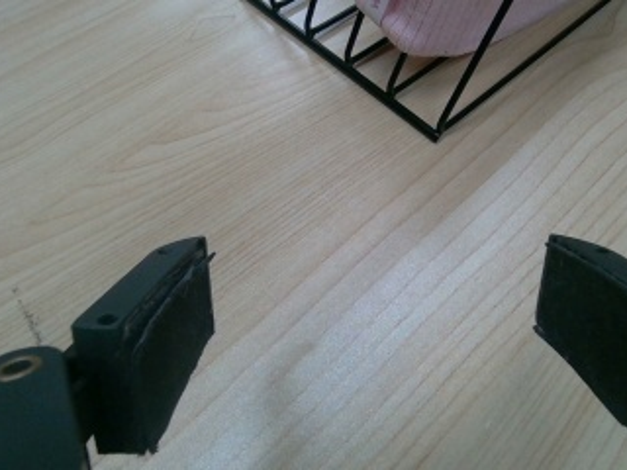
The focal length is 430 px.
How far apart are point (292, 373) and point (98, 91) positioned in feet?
0.590

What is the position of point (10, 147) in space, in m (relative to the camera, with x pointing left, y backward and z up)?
(0.149, -0.213, 0.043)

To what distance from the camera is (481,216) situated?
0.582ft

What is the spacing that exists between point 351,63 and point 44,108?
0.528 feet

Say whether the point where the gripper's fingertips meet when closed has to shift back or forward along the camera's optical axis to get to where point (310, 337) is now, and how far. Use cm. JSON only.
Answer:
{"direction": "forward", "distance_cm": 4.6}

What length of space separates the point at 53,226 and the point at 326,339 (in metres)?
0.130

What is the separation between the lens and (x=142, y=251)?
181 mm

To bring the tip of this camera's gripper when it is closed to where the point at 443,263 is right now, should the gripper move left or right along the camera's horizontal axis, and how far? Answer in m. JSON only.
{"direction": "right", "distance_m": 0.038}

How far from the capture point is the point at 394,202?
0.601ft

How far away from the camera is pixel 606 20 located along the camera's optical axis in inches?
8.97

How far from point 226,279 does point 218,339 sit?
0.080 ft

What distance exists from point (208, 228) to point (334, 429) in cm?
9.5

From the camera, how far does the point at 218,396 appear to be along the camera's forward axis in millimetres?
152

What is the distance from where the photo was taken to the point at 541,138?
0.194m

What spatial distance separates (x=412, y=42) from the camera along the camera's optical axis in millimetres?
182

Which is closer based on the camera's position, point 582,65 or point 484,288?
point 484,288

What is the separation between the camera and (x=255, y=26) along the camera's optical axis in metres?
0.243

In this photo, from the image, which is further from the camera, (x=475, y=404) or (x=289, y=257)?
(x=289, y=257)

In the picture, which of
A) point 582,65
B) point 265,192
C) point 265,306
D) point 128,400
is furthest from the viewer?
point 582,65

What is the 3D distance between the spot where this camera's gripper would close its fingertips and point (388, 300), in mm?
56

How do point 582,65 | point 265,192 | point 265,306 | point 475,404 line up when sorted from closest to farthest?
point 475,404 → point 265,306 → point 265,192 → point 582,65

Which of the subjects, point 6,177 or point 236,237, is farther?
point 6,177

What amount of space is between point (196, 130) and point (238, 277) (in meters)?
0.082

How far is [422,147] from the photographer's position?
0.196 metres

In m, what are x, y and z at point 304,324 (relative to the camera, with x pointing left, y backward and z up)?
(0.003, -0.162, -0.034)

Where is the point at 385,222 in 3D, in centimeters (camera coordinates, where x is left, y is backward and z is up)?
(-3.0, -17.9, 0.5)

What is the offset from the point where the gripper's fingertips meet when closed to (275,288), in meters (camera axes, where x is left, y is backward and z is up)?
(0.029, -0.056, -0.014)
